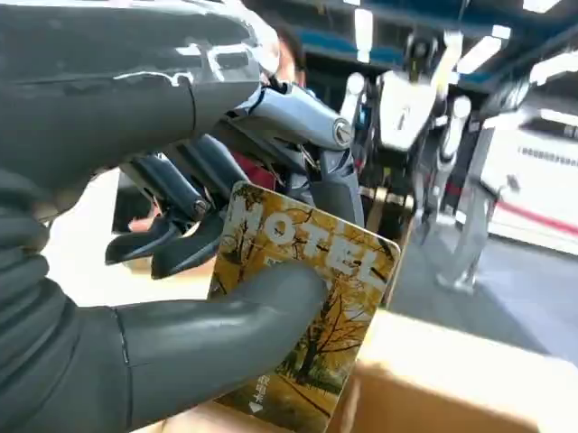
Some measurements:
which is deeper the surface at (x=474, y=222) or the surface at (x=396, y=227)
Use a full sentence. Answer: Out of the surface at (x=474, y=222) and the surface at (x=396, y=227), the one further from the camera is the surface at (x=474, y=222).
What's the spatial distance between the surface at (x=396, y=227) and the surface at (x=401, y=188)? Use a full sentence. Answer: The segment joining the surface at (x=396, y=227) and the surface at (x=401, y=188) has a length of 0.23 m.
At what distance from the camera does the surface at (x=396, y=139) appear? Use a full sentence. Answer: Measured from the camera, the surface at (x=396, y=139) is 1.91 m away.
Estimate how far from the lens the surface at (x=401, y=98) is. Use a full sentence. Answer: The surface at (x=401, y=98) appears at a camera distance of 1.87 m.
Calculate the distance from the surface at (x=401, y=98) to the surface at (x=422, y=117). Use a full sentence. Answer: Going straight from the surface at (x=401, y=98) to the surface at (x=422, y=117) covers 0.14 m.
How far is the surface at (x=422, y=117) from where the picture was taken? Use a full sentence. Answer: The camera's distance to the surface at (x=422, y=117) comes out to 1.86 m.
depth from camera for the surface at (x=351, y=106)
Use a full sentence. Answer: In camera coordinates, the surface at (x=351, y=106) has a depth of 2.06 m.
